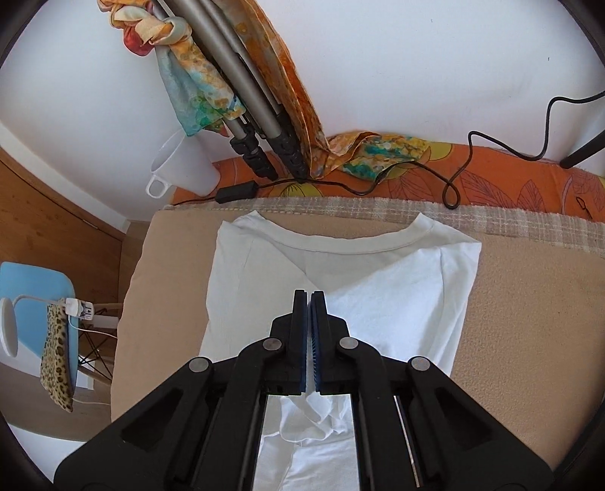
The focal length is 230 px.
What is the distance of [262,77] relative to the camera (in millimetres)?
167

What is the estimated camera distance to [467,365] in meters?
0.121

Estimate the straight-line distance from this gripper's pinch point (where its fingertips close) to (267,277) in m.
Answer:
0.097

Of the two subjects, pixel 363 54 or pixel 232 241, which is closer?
pixel 363 54

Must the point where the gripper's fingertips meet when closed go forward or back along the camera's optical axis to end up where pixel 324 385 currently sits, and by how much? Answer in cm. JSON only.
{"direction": "back", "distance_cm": 6.1}

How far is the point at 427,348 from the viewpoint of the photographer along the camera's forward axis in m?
0.140

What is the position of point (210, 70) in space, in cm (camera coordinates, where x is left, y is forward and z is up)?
(7.3, 13.6, 13.1)

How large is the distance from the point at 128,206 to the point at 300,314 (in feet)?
3.988

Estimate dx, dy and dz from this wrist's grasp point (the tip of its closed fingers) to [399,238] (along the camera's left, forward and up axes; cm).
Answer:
(-7.7, 5.1, 3.6)

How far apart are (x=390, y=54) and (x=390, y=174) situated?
122 millimetres

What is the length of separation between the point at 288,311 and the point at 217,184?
24.8cm

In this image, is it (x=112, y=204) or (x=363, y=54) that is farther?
(x=112, y=204)

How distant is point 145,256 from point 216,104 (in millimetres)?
325

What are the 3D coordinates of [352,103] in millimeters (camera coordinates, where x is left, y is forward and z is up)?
(-50, 207, 138)

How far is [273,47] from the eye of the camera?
13.1 centimetres

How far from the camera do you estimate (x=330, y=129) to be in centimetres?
25.1

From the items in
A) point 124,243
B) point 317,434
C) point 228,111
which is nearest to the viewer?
point 317,434

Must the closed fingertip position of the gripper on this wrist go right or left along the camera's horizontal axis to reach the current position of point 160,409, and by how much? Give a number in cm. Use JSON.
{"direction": "left", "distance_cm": 4.6}

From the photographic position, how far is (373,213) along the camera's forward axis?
0.688 feet

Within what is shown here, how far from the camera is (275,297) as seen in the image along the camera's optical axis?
8.15 inches

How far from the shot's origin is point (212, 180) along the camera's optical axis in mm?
340

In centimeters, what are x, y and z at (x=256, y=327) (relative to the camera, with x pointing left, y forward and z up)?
(4.4, 20.2, -8.3)

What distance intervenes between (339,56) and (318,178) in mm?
135

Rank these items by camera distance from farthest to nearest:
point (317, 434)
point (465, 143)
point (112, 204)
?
point (112, 204), point (465, 143), point (317, 434)

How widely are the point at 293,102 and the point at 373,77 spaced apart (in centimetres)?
7.9

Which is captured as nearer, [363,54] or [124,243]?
[363,54]

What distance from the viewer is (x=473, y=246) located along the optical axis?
14.8 centimetres
